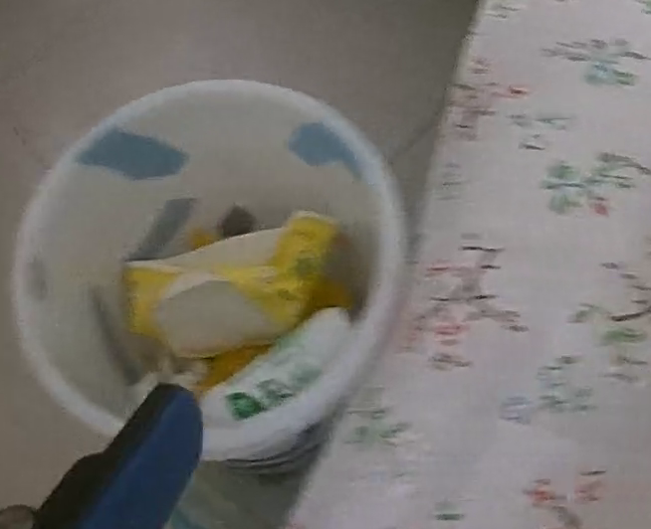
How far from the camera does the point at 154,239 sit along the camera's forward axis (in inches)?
15.05

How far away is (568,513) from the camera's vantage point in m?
0.186

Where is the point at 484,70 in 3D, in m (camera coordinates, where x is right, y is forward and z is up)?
(0.080, 0.299, 0.101)

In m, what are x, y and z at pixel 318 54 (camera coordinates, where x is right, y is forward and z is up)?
(-0.016, 0.757, 0.268)

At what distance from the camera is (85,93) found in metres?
0.767

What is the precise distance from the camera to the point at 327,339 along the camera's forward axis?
314 mm

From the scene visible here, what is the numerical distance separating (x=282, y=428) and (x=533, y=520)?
0.098 meters

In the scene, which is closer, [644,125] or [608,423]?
[608,423]

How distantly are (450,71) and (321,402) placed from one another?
0.593 metres

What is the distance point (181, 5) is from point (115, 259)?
0.618m

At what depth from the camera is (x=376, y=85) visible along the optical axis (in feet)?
2.368

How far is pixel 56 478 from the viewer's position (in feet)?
1.729

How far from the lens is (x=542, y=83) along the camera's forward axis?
279 mm

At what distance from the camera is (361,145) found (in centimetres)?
28.2

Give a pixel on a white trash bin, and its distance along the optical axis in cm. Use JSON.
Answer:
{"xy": [65, 230], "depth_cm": 29.8}

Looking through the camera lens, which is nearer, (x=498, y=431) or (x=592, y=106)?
(x=498, y=431)

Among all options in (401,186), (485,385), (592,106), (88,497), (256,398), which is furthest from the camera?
(401,186)

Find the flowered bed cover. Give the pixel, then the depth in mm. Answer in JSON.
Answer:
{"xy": [581, 488], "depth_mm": 189}

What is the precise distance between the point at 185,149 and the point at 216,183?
0.037m
